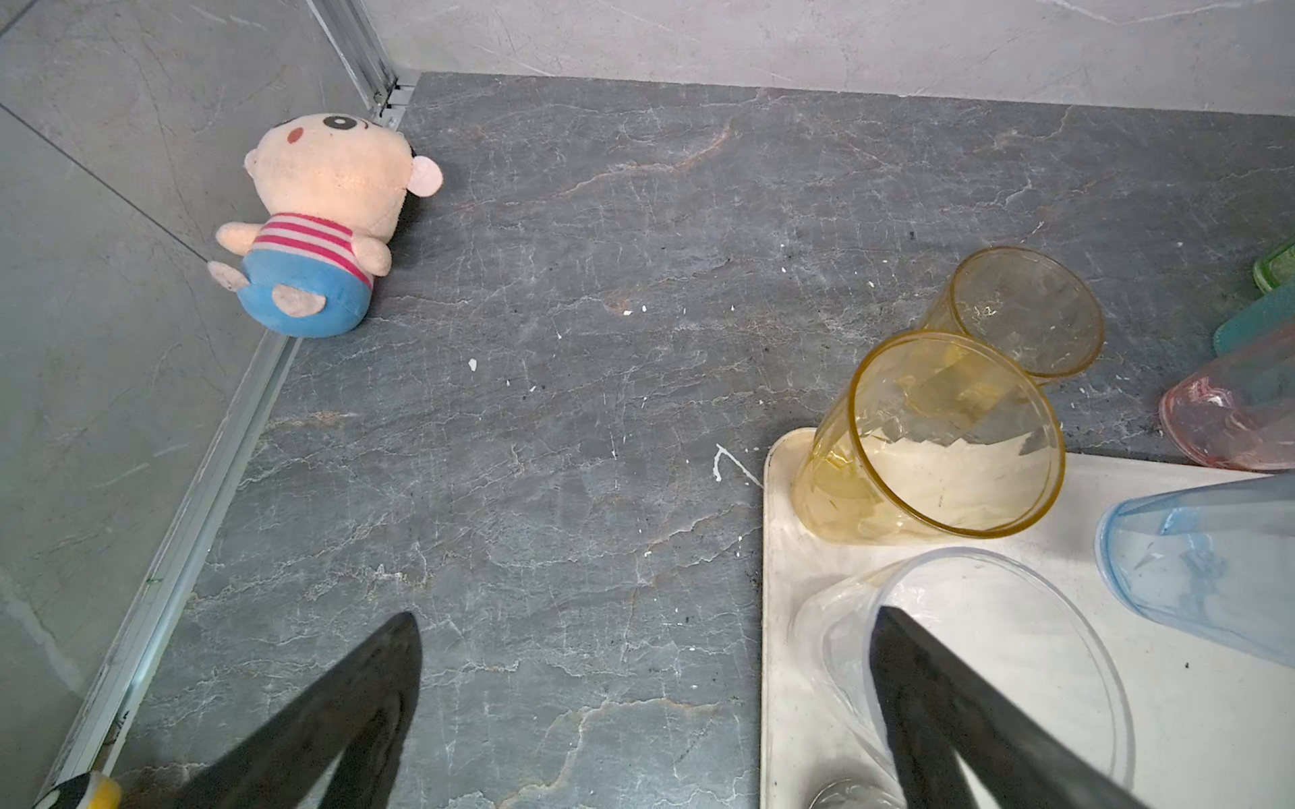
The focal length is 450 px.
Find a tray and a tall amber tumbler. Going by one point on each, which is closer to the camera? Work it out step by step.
Tray: pixel (811, 751), depth ≈ 25.6 cm
Tall amber tumbler: pixel (968, 423), depth ≈ 21.5 cm
Depths: 21.5 < 25.6
Closer: tall amber tumbler
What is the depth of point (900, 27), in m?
0.437
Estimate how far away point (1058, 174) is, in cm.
41.9
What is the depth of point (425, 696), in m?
0.276
